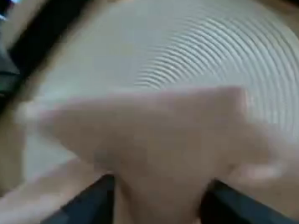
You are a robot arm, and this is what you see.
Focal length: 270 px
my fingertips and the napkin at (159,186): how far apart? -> 0.2 inches
